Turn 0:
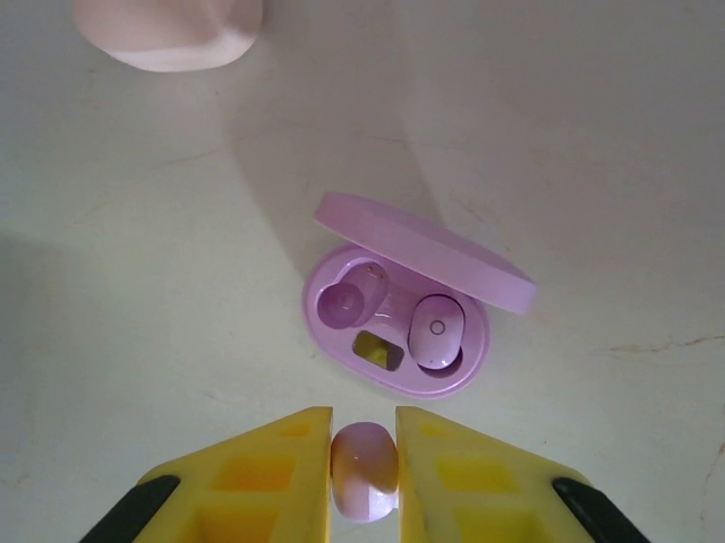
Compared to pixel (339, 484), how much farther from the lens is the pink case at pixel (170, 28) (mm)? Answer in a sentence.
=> In this image, the pink case at pixel (170, 28) is behind pixel (339, 484) by roughly 46 millimeters.
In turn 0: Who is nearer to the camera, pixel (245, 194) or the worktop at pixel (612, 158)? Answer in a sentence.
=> Comparing pixel (245, 194) and the worktop at pixel (612, 158), the smaller distance from the camera belongs to the worktop at pixel (612, 158).
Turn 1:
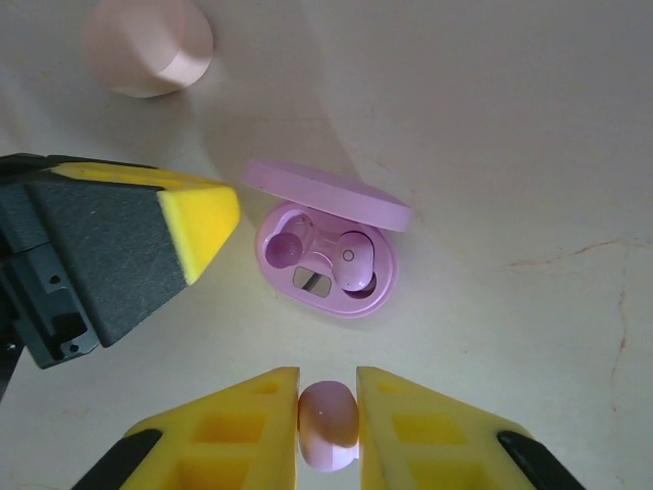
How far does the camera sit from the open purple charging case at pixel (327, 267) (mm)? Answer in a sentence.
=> The open purple charging case at pixel (327, 267) has a depth from the camera of 151 millimeters.
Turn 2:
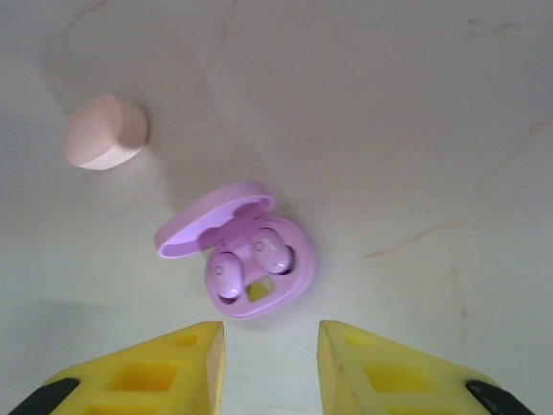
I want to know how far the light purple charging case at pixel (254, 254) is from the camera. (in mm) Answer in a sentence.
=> The depth of the light purple charging case at pixel (254, 254) is 170 millimeters.
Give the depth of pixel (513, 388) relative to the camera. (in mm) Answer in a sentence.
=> In this image, the depth of pixel (513, 388) is roughly 141 millimeters.
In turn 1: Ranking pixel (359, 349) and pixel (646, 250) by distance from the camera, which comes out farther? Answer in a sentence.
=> Comparing how far pixel (359, 349) and pixel (646, 250) are from the camera, the farther is pixel (359, 349).
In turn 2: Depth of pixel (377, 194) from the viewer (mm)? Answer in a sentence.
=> The distance between the lens and pixel (377, 194) is 169 millimeters.
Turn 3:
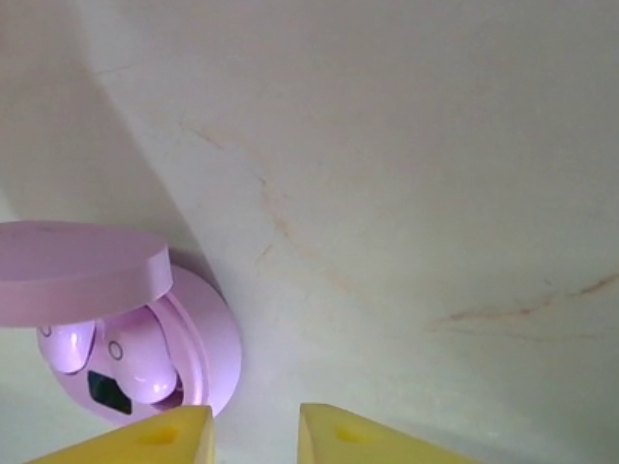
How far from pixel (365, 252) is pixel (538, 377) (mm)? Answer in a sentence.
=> The direct distance between pixel (538, 377) and pixel (365, 252) works out to 35 millimeters.
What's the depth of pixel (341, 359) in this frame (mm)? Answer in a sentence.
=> Looking through the camera, pixel (341, 359) is about 120 millimeters away.
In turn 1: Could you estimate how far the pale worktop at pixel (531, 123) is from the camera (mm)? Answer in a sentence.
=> The camera sees the pale worktop at pixel (531, 123) at a depth of 142 millimeters.
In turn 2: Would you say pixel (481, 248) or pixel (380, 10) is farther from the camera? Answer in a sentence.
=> Of the two, pixel (481, 248) and pixel (380, 10), the farther is pixel (380, 10).
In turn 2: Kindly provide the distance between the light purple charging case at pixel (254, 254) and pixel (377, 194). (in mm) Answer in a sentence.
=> The actual distance between the light purple charging case at pixel (254, 254) and pixel (377, 194) is close to 61 millimeters.
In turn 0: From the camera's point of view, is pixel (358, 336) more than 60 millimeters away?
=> Yes
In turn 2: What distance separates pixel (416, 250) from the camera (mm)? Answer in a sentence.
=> The range from the camera to pixel (416, 250) is 160 millimeters.
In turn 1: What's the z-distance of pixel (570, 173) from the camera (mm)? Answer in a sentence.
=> The z-distance from the camera to pixel (570, 173) is 139 millimeters.
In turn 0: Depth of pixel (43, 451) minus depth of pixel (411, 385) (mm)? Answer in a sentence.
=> Behind pixel (411, 385), at a greater camera distance, sits pixel (43, 451), by 51 millimeters.
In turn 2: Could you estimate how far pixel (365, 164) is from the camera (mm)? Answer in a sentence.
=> The camera depth at pixel (365, 164) is 173 millimeters.
